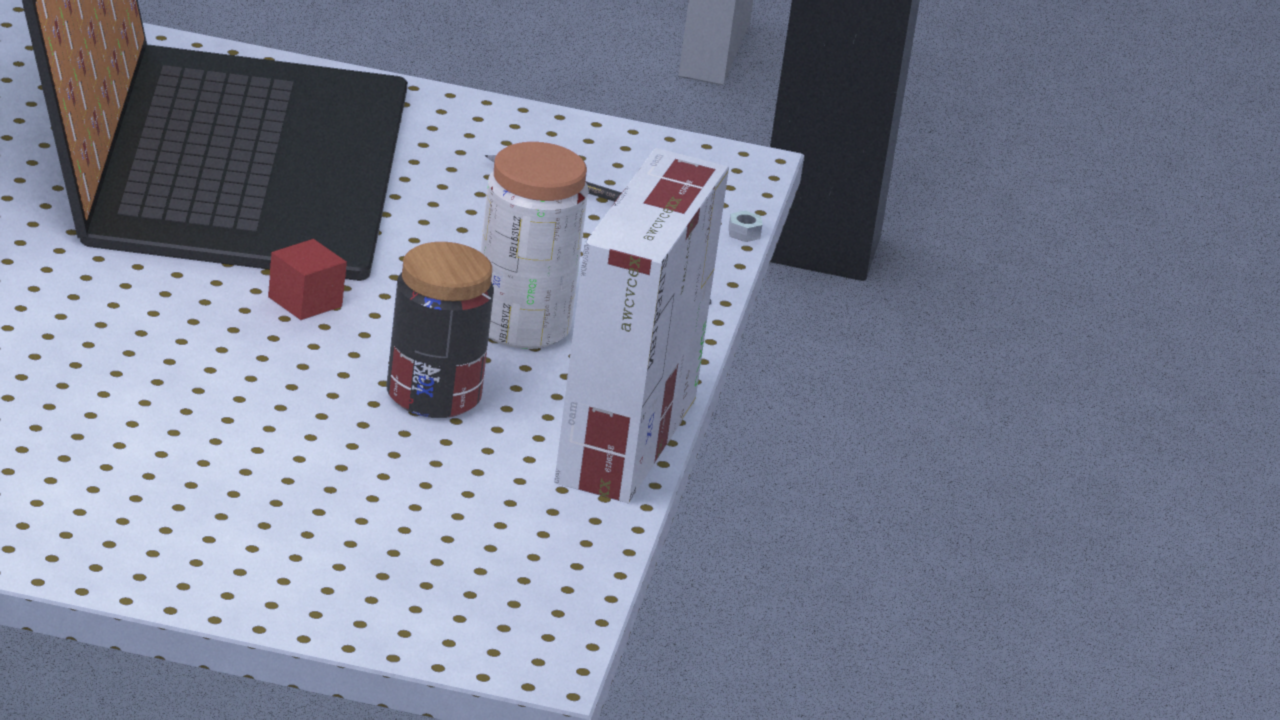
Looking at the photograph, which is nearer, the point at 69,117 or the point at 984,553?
the point at 69,117

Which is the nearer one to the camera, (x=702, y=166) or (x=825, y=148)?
(x=702, y=166)

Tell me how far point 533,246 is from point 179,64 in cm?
50.8

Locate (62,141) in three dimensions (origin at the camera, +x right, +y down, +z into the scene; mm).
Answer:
(-450, -170, 3528)

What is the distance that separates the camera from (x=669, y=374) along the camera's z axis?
11.042 feet

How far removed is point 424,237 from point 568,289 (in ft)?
0.638

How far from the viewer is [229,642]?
313.5cm

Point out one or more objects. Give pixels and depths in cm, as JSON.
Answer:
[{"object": "jar", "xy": [440, 330], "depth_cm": 337.1}]

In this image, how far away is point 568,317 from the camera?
11.565 ft

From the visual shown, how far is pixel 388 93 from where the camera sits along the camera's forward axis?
12.583 ft

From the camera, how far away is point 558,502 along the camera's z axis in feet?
10.945

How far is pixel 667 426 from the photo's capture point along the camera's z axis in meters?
3.407

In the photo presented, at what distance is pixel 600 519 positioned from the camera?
3323 mm

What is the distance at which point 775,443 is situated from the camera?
4.692 m

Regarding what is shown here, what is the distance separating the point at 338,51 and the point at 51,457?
6.814 ft

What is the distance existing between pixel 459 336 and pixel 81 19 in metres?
0.473

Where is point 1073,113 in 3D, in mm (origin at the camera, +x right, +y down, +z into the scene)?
(519, -295, 5423)

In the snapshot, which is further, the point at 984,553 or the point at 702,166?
the point at 984,553
